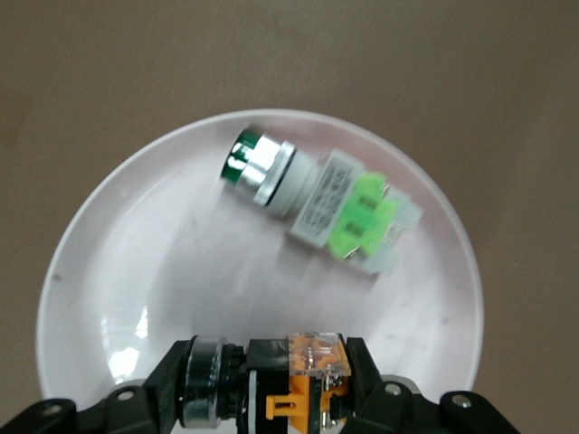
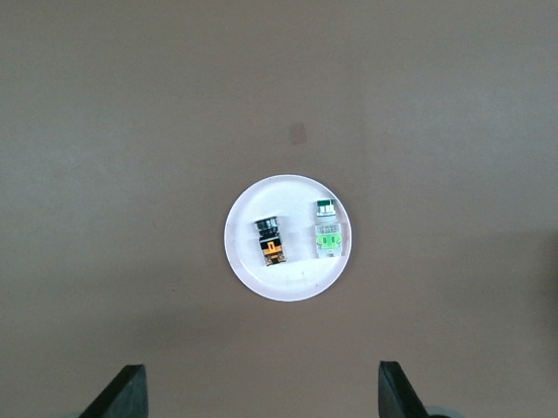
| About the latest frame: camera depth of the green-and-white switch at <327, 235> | 553 mm |
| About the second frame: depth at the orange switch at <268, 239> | 554 mm |
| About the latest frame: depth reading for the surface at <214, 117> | 578 mm |
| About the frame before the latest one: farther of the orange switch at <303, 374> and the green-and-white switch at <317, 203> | The green-and-white switch |
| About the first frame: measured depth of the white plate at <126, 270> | 152 mm |
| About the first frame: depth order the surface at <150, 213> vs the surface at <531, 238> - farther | The surface at <531, 238> |
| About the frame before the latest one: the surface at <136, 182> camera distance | 146 mm |
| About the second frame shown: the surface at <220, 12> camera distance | 570 mm |
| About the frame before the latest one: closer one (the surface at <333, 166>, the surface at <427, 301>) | The surface at <333, 166> |
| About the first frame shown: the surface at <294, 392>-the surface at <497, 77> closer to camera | The surface at <294, 392> |
